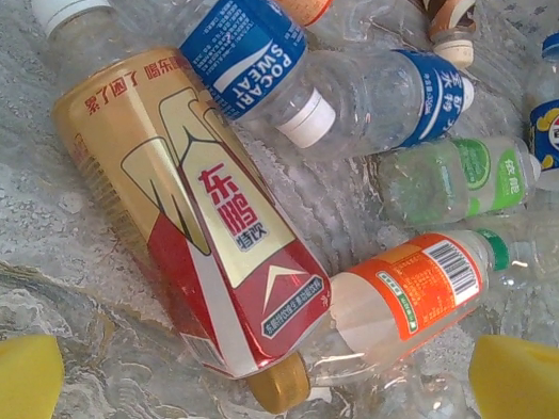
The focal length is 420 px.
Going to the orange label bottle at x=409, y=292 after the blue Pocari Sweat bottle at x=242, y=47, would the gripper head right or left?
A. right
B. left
A
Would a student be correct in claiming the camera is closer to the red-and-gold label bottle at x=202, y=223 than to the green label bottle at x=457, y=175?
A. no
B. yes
B
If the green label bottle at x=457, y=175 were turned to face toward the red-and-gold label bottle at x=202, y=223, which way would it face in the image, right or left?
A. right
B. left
B
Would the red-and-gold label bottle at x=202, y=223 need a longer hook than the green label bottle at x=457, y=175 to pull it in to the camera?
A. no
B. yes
A
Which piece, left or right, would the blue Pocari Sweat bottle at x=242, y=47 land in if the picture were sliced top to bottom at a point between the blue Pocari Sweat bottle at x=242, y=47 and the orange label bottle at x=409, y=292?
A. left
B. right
A
